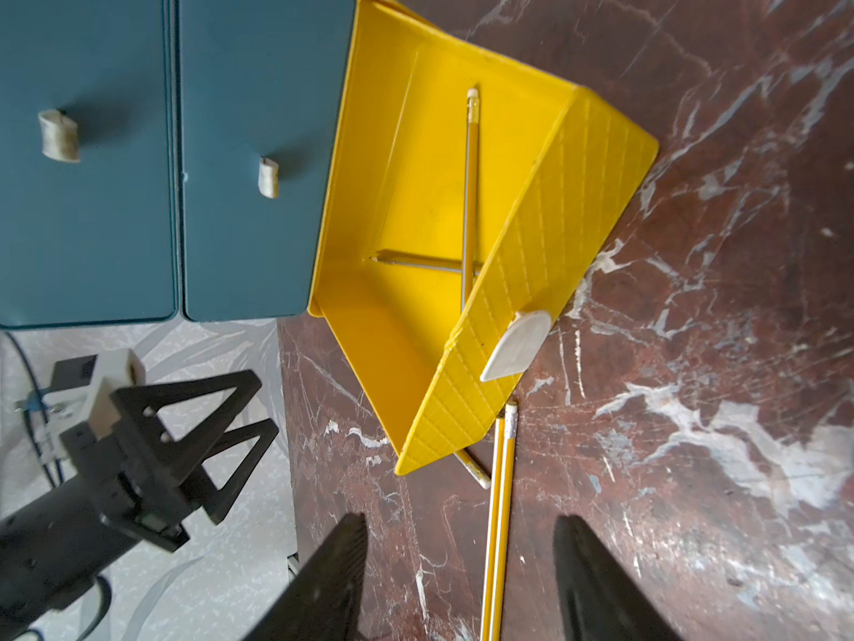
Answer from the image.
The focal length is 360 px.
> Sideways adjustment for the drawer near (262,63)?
Left 9.5 centimetres.
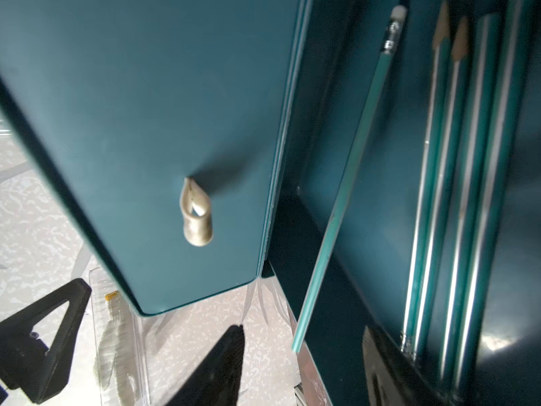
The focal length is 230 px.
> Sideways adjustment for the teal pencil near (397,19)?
Right 4.5 centimetres.
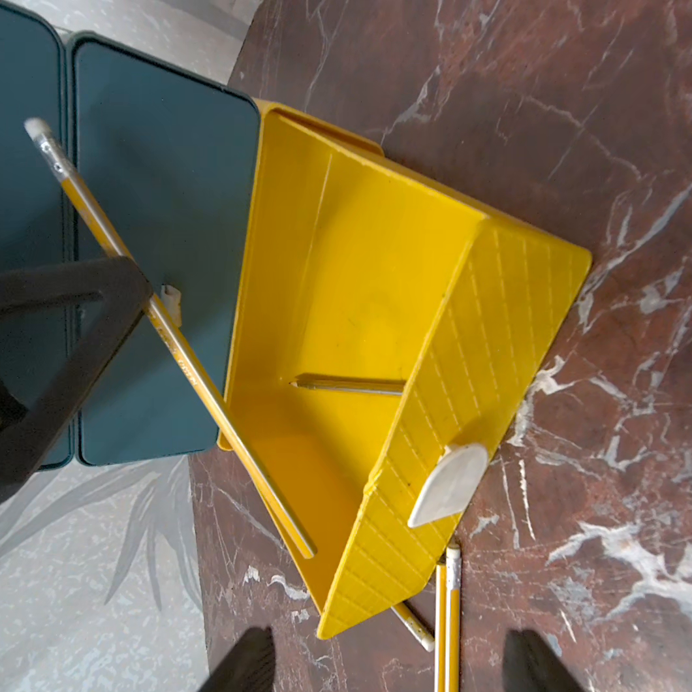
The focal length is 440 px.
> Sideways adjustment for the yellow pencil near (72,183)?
Left 11.4 centimetres.
